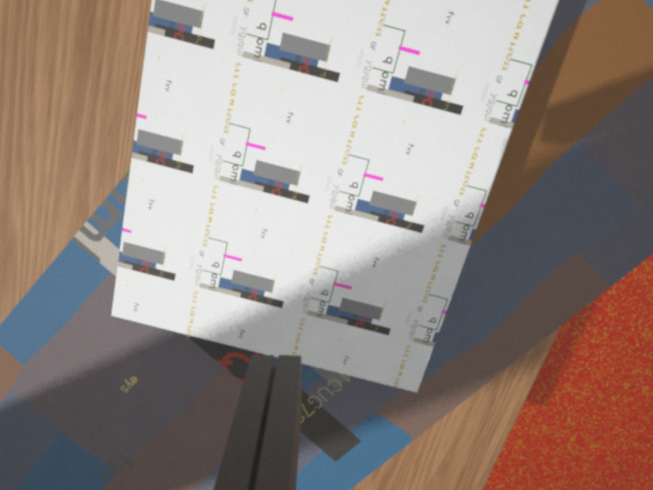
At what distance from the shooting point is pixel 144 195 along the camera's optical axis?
0.209 m

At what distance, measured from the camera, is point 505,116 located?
19.2cm

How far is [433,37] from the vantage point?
0.605ft

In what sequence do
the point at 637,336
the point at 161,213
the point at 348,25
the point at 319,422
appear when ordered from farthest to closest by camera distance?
1. the point at 637,336
2. the point at 319,422
3. the point at 161,213
4. the point at 348,25

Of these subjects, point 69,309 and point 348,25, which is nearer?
point 348,25

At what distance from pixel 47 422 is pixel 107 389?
0.048 meters

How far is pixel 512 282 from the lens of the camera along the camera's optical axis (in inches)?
9.94

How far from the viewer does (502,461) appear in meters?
1.268

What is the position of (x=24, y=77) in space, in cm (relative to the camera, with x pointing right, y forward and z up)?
(-14.9, 23.5, 8.3)

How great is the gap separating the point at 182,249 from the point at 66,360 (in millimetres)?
128

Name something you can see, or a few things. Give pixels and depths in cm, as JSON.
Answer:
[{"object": "box", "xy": [319, 167], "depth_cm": 20.1}]

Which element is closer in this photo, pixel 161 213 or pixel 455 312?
pixel 161 213

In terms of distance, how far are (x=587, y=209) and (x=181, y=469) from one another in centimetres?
28.0

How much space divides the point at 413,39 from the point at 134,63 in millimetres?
135

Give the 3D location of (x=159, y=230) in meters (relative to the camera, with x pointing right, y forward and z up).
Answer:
(-0.075, 0.213, 0.006)

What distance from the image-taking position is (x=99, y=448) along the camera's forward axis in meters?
0.298

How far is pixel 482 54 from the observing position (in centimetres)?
18.5

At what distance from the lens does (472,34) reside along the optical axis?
0.183m
